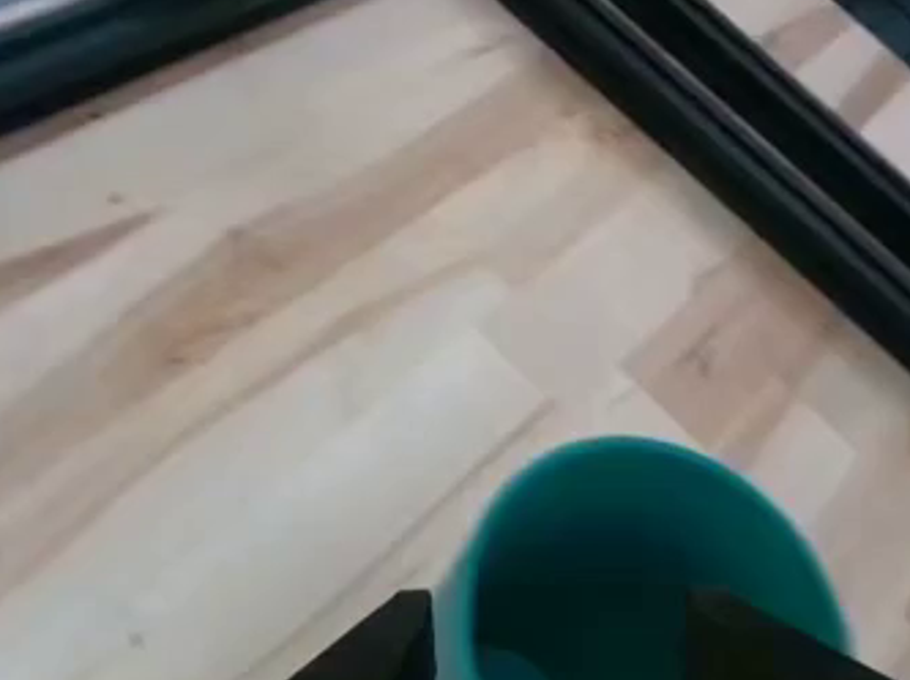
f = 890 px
After a 0.1 metres push forward along its pointing axis, is the end effector still shy of the teal cup? Write 1 for yes and 0 for no.

0

Does the end effector need a leftward or rightward shift to align with the teal cup?

Looks like right.

